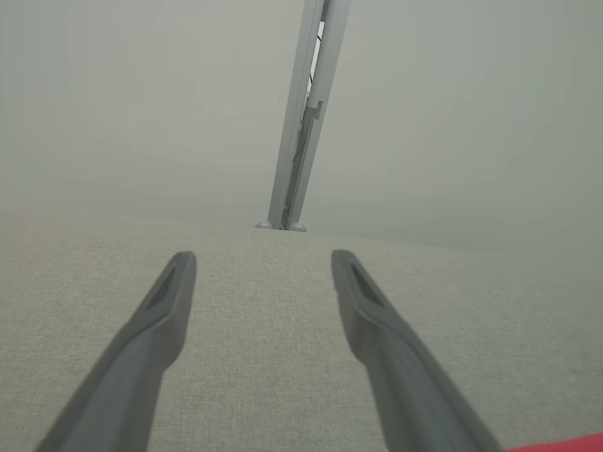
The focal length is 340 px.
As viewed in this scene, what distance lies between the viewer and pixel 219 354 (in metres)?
0.226

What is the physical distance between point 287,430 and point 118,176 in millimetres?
619

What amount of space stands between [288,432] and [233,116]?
567mm

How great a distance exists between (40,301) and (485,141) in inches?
31.84

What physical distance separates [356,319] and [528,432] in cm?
22.5

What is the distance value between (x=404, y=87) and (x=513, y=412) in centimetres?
59.3

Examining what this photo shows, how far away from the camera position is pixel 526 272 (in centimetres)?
46.7

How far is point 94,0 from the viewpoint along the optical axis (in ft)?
1.700

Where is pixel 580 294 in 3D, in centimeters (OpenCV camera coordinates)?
(34.4, 8.5, 43.5)

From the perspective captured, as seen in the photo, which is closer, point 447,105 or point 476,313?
point 476,313

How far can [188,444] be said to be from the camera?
6.66 inches

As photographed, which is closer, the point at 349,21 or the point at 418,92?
the point at 349,21

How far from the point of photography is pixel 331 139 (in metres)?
0.699

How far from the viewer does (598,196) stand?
84.1 cm

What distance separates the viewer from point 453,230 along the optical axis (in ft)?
2.728

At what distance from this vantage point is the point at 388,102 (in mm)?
682

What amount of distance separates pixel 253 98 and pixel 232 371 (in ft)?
1.747

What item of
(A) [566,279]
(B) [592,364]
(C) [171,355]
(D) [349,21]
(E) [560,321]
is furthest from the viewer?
(D) [349,21]

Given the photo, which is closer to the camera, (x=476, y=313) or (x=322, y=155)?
(x=476, y=313)

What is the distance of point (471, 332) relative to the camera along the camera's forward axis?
30.5cm

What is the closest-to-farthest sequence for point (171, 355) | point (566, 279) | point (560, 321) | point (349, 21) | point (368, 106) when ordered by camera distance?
point (171, 355), point (560, 321), point (566, 279), point (349, 21), point (368, 106)

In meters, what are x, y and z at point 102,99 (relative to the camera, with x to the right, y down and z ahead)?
(-0.359, -0.230, 0.582)

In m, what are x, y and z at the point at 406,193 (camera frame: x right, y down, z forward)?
(0.230, -0.072, 0.773)
